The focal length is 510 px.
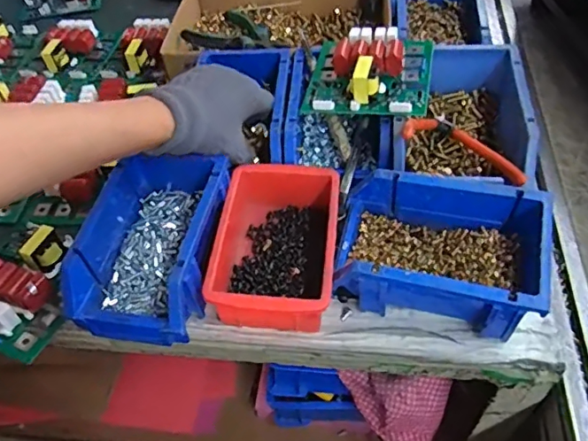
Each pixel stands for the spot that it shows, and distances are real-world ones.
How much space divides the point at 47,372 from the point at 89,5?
22.49 inches

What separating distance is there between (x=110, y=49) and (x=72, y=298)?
44.7 cm

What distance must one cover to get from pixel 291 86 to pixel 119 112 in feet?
0.636

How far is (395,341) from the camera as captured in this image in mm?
412

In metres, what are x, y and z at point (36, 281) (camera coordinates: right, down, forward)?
(-0.221, 0.052, 0.440)

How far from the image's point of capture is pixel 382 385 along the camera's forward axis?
1.776ft

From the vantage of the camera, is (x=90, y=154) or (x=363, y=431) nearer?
(x=90, y=154)

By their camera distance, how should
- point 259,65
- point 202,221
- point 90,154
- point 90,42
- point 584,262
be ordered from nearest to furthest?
point 90,154 < point 202,221 < point 584,262 < point 259,65 < point 90,42

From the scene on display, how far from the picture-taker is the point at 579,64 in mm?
675

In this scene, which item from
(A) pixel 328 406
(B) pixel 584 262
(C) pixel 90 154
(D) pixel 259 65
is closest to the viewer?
(C) pixel 90 154

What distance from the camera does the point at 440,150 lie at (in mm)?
524

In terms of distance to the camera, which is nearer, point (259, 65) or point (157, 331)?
point (157, 331)

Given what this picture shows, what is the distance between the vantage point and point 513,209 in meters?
0.412

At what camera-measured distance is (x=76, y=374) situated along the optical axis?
2.606 feet

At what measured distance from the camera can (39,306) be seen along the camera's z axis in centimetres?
44.4

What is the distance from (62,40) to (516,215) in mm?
617

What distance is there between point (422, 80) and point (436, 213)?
5.60 inches

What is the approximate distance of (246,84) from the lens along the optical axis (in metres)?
0.486

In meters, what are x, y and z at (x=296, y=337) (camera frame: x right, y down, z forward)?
(0.002, 0.096, 0.421)

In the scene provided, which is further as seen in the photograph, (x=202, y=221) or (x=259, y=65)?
(x=259, y=65)

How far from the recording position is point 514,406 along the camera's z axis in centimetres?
45.3

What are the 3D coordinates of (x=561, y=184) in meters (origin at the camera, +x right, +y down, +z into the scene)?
(0.275, -0.037, 0.526)

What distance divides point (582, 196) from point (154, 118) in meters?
0.423
